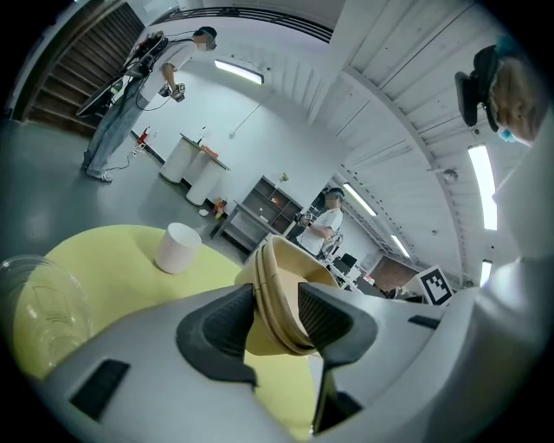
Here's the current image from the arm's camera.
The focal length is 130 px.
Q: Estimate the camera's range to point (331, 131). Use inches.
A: 80.4in or so.
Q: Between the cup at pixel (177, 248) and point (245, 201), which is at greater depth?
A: It would be point (245, 201).
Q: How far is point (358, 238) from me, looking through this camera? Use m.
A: Roughly 4.139m.
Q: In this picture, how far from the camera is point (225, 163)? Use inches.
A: The depth is 79.3in.
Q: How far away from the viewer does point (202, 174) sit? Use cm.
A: Maybe 160.8cm.
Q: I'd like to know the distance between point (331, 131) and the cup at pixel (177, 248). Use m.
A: Close to 2.787m.
